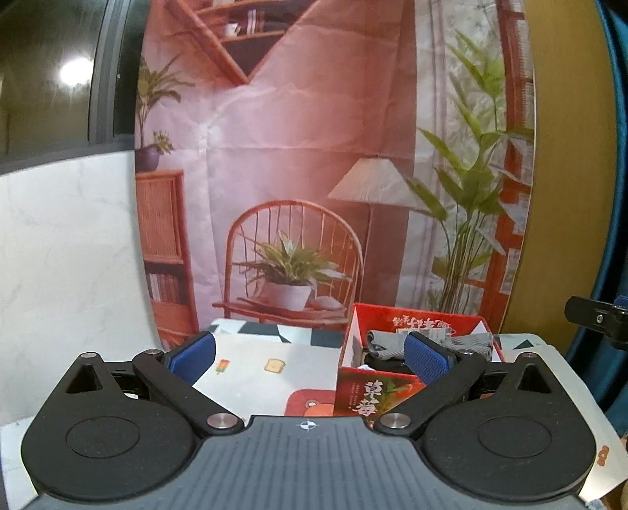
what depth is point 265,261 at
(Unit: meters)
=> 0.872m
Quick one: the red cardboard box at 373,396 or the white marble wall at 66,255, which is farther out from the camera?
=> the white marble wall
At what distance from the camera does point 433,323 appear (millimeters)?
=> 612mm
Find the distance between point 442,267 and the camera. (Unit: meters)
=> 0.808m
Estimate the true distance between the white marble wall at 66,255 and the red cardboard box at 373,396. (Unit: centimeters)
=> 109.8cm
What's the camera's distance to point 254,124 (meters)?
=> 0.734m
